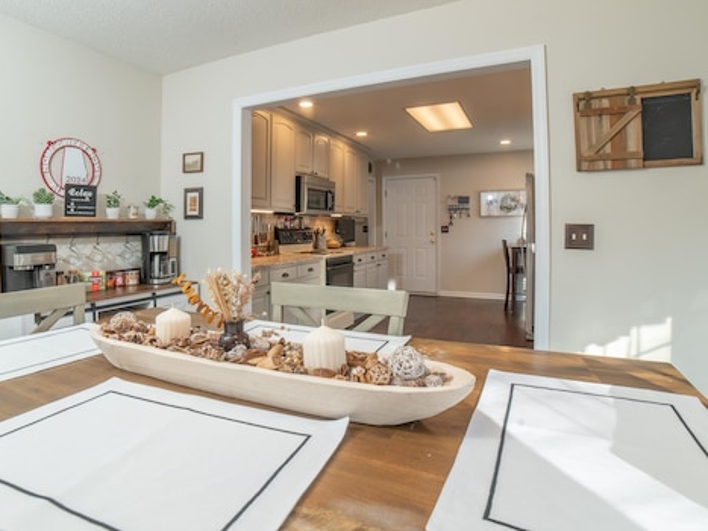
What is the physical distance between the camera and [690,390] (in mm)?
903

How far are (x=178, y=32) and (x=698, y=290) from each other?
318 centimetres

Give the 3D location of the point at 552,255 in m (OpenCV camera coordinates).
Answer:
(1.02, -0.05, 2.06)

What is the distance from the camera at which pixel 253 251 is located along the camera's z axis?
4198 millimetres

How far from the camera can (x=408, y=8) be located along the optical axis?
7.51 feet

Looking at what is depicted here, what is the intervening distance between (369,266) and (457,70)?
3.52m

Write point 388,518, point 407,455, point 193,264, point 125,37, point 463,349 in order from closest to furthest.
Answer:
point 388,518
point 407,455
point 463,349
point 125,37
point 193,264

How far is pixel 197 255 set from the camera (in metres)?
3.10

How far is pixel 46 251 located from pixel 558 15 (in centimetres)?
306

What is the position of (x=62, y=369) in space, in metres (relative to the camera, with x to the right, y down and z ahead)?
(-0.75, 0.27, 1.04)

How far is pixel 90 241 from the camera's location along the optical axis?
9.26 feet

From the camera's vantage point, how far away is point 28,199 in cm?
246

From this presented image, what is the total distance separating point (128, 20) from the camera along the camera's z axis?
2392 millimetres

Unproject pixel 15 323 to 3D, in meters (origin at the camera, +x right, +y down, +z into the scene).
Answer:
(-1.92, 0.33, 2.29)

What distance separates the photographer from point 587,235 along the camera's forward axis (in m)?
1.98

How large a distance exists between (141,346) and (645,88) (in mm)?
2298

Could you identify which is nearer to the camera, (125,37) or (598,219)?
(598,219)

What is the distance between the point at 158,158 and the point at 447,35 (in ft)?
7.62

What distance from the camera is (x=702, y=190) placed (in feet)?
5.98

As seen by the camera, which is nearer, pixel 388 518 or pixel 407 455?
pixel 388 518

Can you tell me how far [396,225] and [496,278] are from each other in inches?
76.2

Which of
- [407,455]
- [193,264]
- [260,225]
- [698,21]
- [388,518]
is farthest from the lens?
[260,225]

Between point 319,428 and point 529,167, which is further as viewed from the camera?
point 529,167
